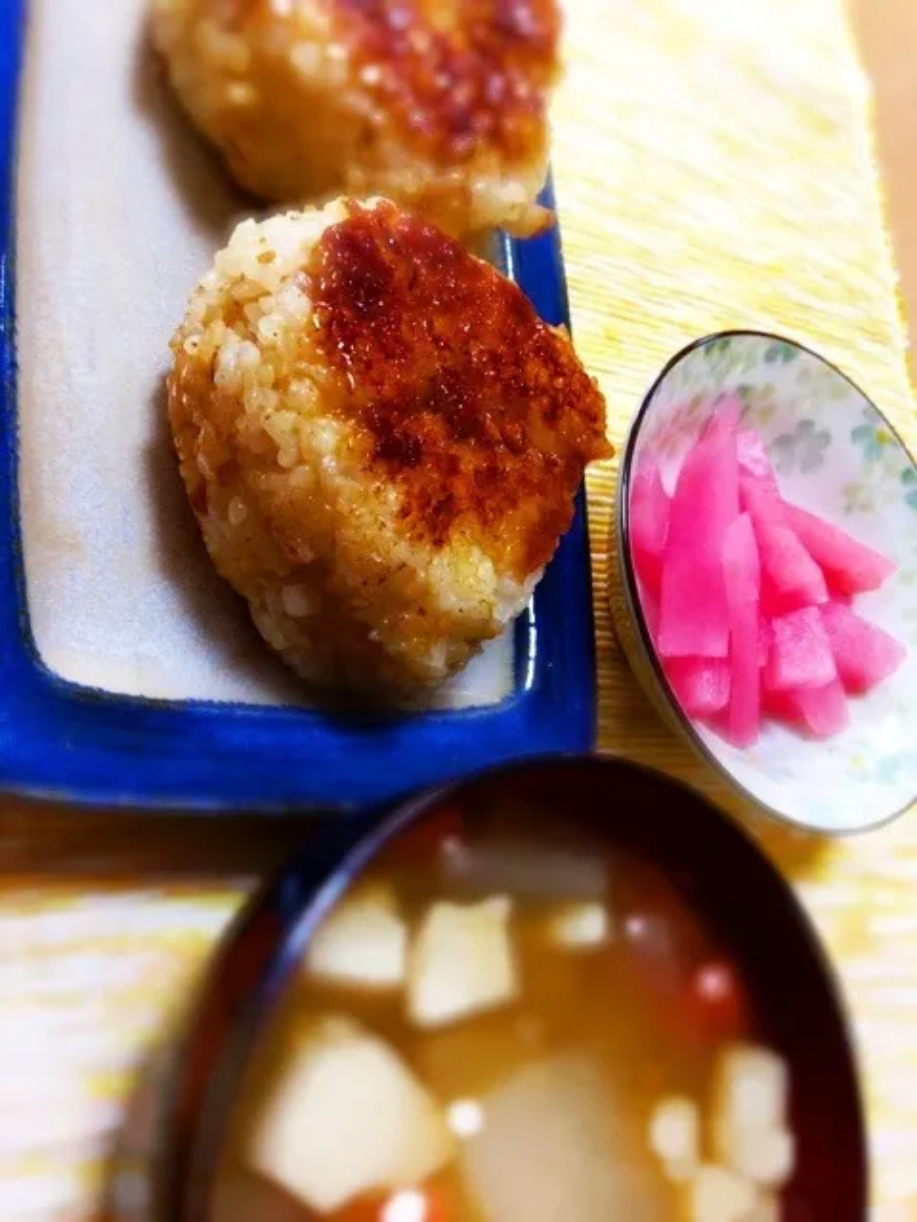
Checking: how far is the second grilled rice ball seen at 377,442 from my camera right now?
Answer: 0.289 metres
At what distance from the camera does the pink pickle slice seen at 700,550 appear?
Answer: 0.345 metres
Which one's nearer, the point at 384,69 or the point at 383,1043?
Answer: The point at 383,1043
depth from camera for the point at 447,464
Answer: 0.296 metres
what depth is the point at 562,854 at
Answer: 0.286 metres
